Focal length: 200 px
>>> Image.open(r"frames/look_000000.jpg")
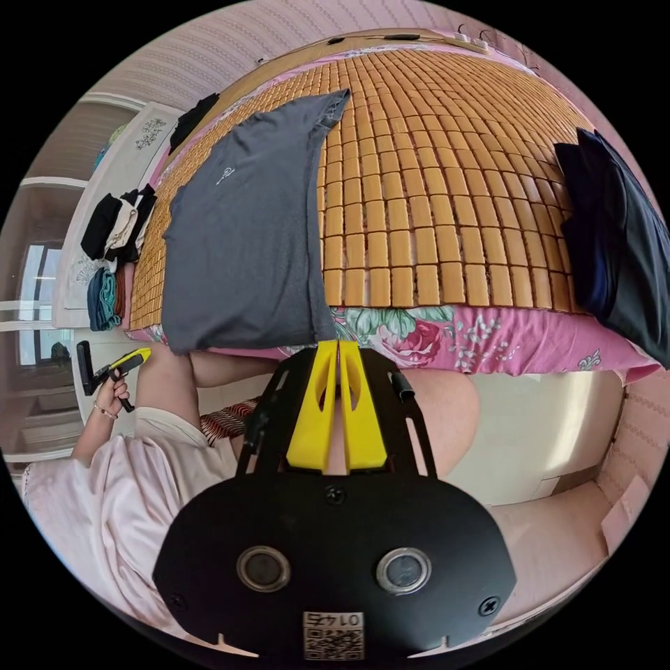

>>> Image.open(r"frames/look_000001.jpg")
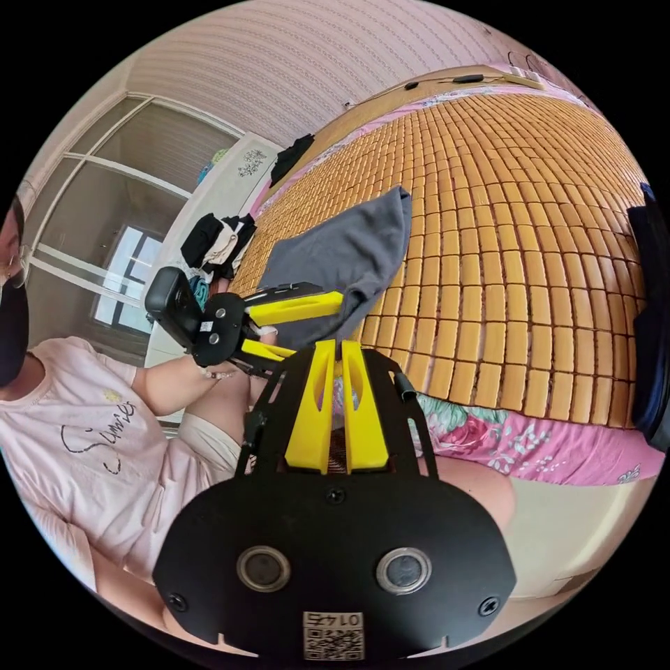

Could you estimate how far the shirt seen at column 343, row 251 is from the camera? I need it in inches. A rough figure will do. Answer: 13 inches
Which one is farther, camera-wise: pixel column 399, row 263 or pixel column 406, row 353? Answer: pixel column 399, row 263
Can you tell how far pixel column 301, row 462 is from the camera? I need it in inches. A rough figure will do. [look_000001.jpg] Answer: 2 inches
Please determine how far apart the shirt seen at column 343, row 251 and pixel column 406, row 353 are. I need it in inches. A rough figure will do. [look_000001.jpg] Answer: 9 inches
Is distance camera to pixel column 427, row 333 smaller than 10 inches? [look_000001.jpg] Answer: yes
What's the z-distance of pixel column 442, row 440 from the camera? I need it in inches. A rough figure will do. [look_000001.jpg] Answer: 7 inches
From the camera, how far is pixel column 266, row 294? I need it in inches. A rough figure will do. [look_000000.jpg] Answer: 9 inches
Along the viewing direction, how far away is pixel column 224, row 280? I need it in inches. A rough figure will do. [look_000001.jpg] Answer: 38 inches
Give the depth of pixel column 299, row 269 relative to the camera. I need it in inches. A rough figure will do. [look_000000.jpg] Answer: 8 inches
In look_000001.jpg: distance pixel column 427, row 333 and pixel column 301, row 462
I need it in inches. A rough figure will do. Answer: 7 inches
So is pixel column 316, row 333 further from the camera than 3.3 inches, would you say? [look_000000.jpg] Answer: yes
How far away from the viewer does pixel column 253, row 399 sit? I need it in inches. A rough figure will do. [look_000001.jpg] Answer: 22 inches
